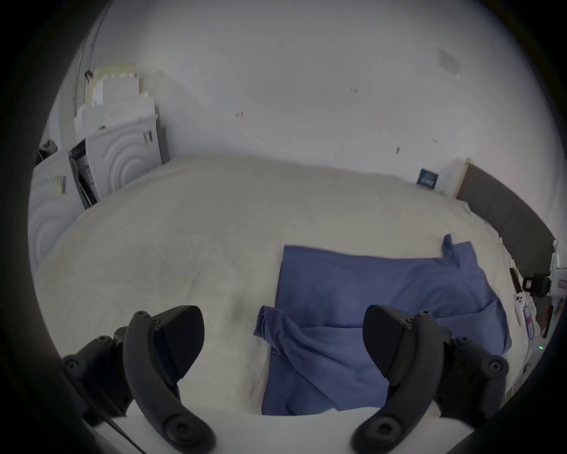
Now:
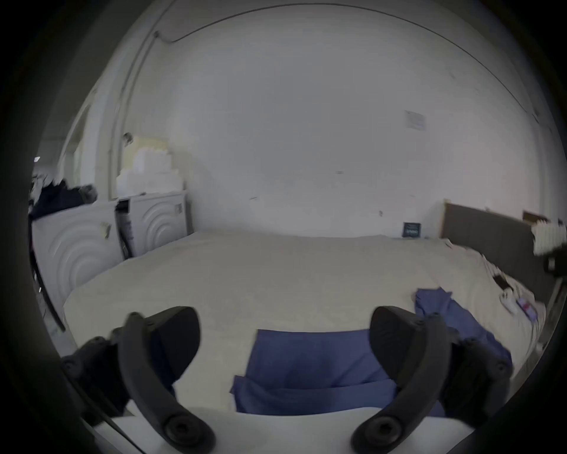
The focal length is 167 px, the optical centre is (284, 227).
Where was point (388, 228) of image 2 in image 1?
[402, 171]
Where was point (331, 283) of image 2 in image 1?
[343, 233]
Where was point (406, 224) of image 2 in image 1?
[423, 172]
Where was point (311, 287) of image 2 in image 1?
[313, 237]
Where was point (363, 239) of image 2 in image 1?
[375, 176]
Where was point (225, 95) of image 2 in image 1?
[211, 5]
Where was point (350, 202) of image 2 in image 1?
[363, 129]
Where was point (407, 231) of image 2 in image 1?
[423, 179]
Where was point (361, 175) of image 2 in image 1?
[381, 100]
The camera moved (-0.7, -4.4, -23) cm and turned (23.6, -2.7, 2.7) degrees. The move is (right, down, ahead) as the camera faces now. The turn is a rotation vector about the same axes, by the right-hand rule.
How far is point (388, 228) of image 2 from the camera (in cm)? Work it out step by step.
Match in image 1: (402, 171)
Lens distortion: too large to triangulate
Estimated depth: about 113.8 cm
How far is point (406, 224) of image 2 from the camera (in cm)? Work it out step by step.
Match in image 1: (423, 172)
Lens distortion: too large to triangulate
Estimated depth: about 110.3 cm
